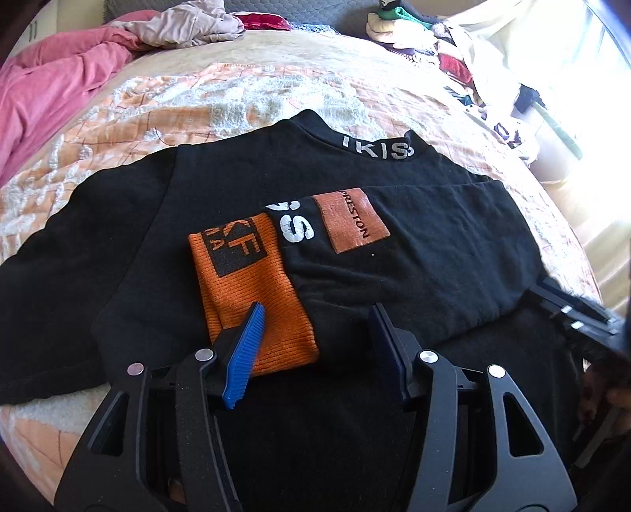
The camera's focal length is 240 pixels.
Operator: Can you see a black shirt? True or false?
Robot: True
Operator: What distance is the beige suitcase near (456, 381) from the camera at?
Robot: Beige suitcase not found
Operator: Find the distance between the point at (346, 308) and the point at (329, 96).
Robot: ~33.2 cm
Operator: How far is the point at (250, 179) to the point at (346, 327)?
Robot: ~11.9 cm
